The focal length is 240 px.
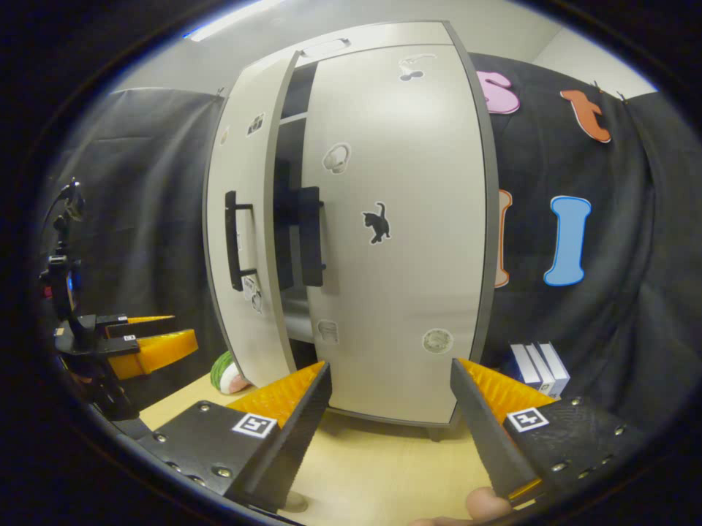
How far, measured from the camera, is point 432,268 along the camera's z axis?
0.962ft

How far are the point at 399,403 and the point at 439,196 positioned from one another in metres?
0.416

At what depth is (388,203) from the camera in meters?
0.301

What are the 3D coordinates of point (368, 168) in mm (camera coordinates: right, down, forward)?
(20, -151, 303)

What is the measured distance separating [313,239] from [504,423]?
0.332 m

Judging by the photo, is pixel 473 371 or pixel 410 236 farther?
pixel 410 236

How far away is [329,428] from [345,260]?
51.9 cm

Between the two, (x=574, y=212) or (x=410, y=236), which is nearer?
(x=410, y=236)

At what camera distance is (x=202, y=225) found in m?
0.898

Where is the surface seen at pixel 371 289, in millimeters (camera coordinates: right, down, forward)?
(30, 44, 337)

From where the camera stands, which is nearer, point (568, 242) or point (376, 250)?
point (376, 250)

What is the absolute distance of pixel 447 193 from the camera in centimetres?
26.6

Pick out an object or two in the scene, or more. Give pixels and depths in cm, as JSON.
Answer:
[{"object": "watermelon slice", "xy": [228, 376], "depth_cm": 60.9}, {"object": "black cat sticker", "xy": [376, 222], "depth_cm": 31.4}]

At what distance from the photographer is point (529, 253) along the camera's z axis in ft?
1.711

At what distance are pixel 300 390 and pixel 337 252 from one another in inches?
10.18

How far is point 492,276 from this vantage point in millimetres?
263

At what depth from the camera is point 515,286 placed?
1.827ft

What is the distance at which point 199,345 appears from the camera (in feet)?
2.899
